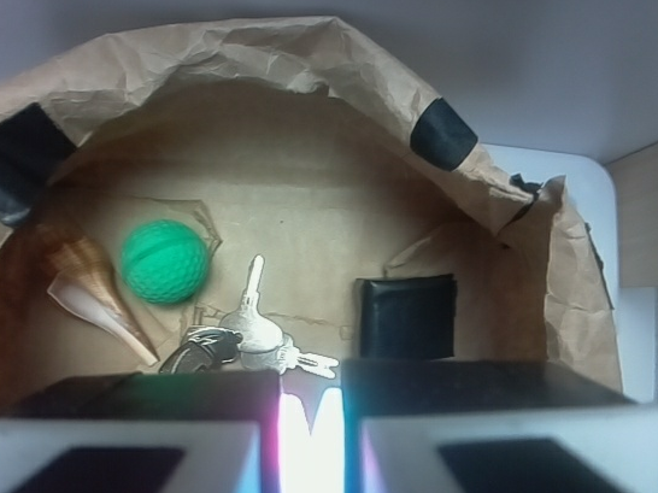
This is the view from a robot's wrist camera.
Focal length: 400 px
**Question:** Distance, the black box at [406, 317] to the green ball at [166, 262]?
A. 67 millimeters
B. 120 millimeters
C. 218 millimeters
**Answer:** B

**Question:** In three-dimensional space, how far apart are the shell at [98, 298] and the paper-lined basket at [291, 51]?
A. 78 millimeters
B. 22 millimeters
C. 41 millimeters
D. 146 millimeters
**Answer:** D

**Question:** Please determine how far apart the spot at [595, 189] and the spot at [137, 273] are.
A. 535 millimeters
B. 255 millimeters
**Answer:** B

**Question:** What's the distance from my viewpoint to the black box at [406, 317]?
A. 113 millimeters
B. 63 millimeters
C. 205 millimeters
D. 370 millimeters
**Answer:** C

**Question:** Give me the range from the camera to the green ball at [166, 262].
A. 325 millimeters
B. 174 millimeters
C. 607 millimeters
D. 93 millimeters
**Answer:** B

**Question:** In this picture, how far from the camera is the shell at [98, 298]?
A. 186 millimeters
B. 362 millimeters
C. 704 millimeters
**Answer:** A

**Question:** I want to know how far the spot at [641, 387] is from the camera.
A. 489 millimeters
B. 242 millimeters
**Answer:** B

